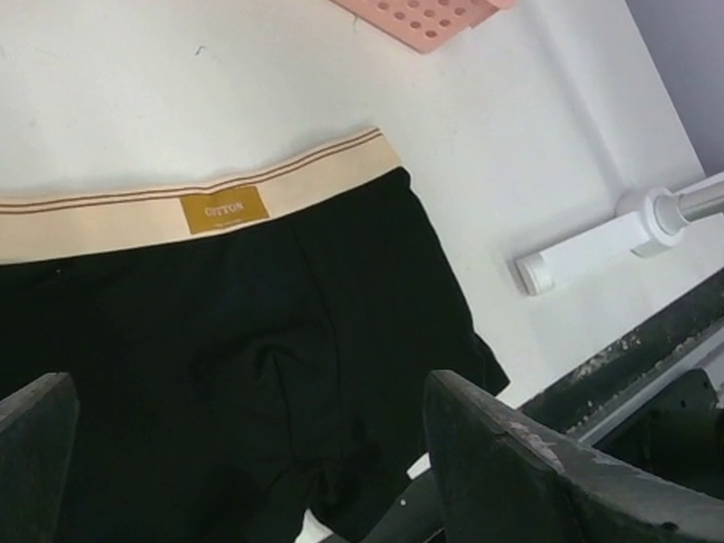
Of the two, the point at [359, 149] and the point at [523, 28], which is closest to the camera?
The point at [359, 149]
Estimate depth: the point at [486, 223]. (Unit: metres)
0.534 m
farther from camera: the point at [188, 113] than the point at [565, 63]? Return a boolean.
False
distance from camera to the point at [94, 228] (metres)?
0.351 m
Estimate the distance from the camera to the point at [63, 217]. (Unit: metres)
0.343 m
